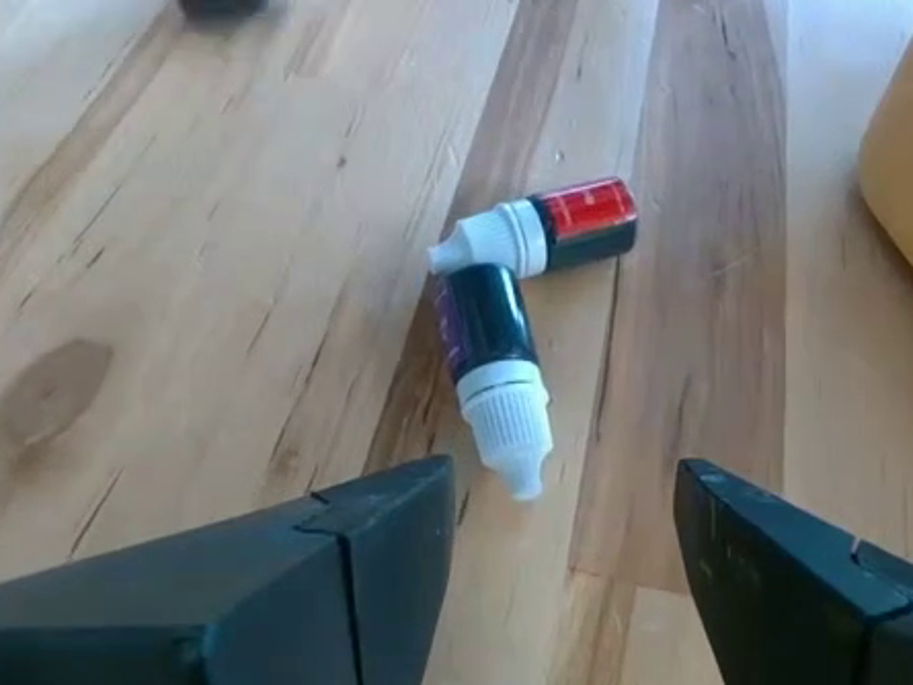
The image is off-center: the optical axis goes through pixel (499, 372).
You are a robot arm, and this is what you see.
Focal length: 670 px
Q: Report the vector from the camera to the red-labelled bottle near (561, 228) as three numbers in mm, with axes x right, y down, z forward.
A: [11, -32, 150]
